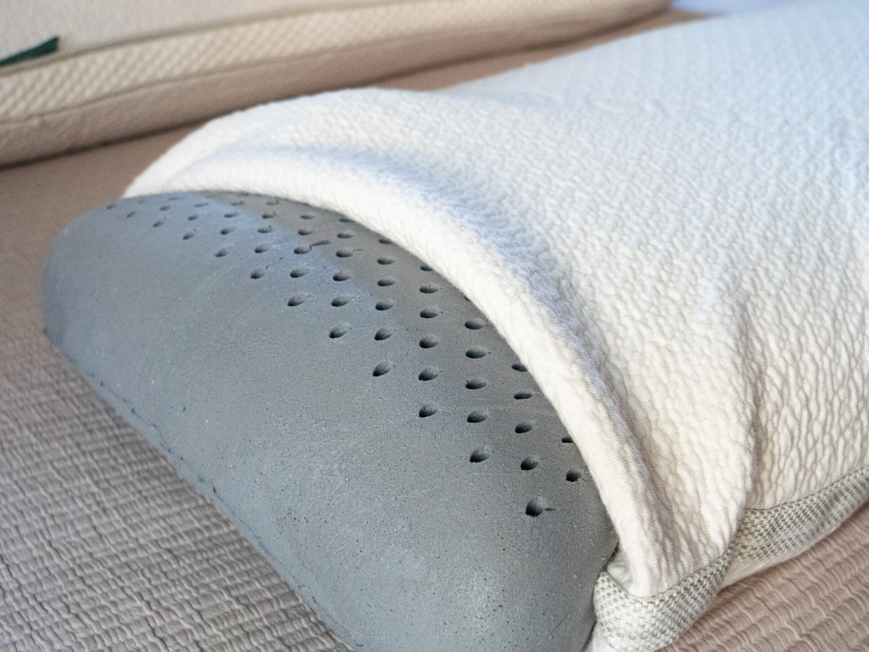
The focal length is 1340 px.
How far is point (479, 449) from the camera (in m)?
0.669
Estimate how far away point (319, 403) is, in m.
0.700
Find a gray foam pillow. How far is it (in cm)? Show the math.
Location: (347, 434)
Endpoints: (102, 207), (578, 651)
Apparent size = √((578 - 102)² + (651 - 207)²) = 651 px
Real size ≈ 34.0 cm
Depth = focal length · real size / apparent size = 1340 · 34.0 / 651 = 70.0 cm
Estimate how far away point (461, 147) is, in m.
0.839
